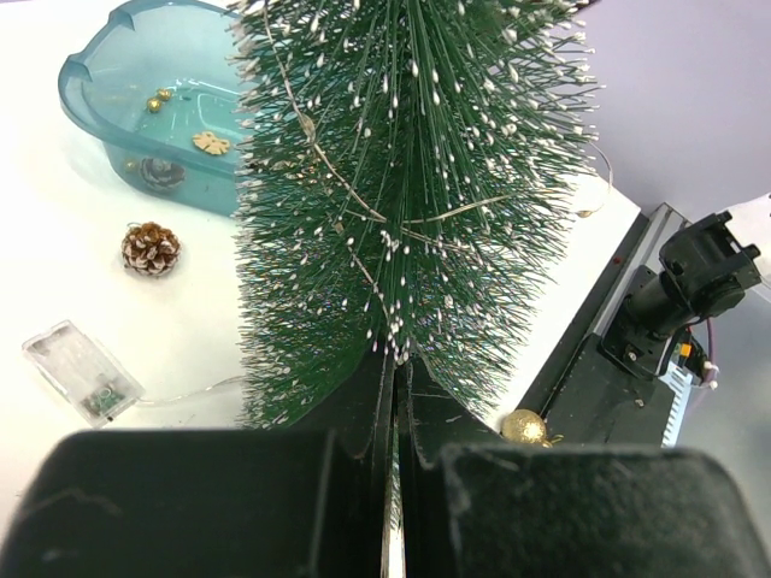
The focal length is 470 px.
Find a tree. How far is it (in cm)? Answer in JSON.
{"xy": [418, 139], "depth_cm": 10.9}
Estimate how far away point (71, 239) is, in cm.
38.8
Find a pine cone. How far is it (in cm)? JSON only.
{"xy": [151, 247], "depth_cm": 37.4}
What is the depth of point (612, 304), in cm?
58.3
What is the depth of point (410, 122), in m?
0.11
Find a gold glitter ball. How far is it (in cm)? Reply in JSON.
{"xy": [523, 424], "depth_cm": 41.0}
